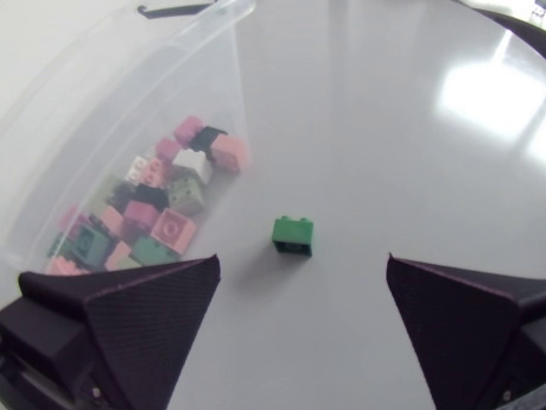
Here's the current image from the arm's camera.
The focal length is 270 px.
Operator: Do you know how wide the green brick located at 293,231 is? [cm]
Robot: 3.1 centimetres.
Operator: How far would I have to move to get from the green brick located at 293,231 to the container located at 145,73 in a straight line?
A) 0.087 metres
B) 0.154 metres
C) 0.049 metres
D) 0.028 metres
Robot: B
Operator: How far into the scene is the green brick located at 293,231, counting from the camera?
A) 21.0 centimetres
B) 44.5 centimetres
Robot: A
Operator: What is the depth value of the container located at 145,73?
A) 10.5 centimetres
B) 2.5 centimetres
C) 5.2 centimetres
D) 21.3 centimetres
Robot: A
